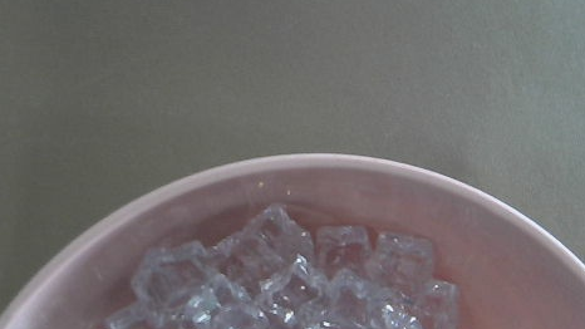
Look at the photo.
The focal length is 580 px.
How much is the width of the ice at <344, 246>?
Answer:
~20mm.
